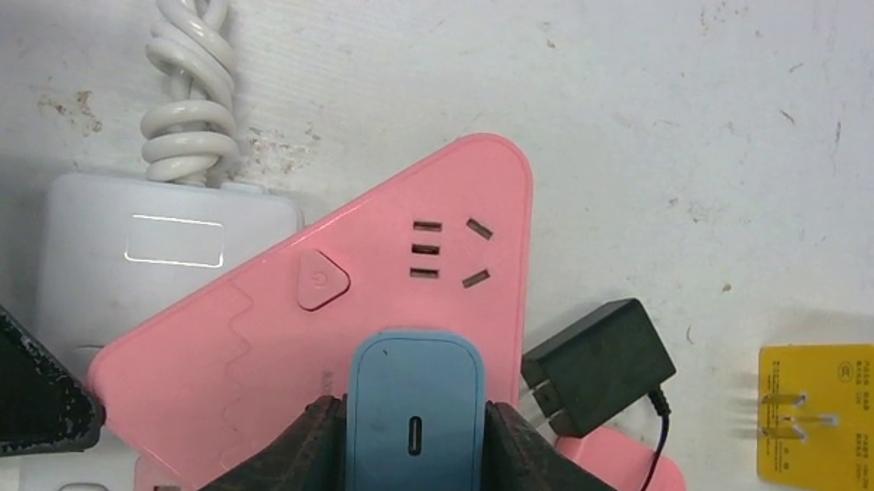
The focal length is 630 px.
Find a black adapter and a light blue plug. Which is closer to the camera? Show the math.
Black adapter: pixel (600, 363), depth ≈ 23.5 cm
Light blue plug: pixel (416, 397), depth ≈ 12.7 cm
Compare the depths: 12.7 < 23.5
Closer to the camera: light blue plug
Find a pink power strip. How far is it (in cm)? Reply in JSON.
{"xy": [412, 262], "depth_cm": 16.7}
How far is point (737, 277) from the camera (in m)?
0.282
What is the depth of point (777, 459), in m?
0.269
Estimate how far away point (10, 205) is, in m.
0.212
